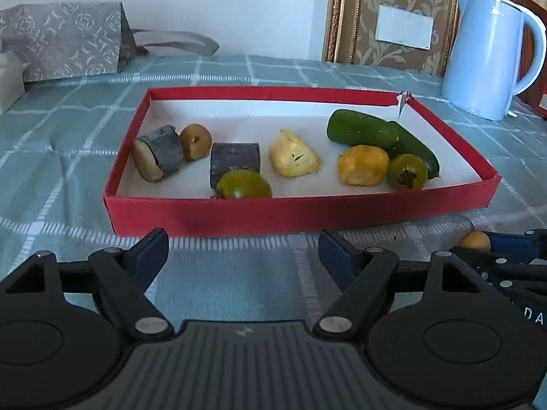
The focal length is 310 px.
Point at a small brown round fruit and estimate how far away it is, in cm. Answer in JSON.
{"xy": [195, 137], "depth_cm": 25.2}
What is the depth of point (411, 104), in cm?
35.1
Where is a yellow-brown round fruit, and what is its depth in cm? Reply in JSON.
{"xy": [476, 239], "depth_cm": 16.3}
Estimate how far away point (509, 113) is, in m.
0.458
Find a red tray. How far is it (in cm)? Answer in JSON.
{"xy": [190, 215], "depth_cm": 17.9}
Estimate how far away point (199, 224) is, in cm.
18.5
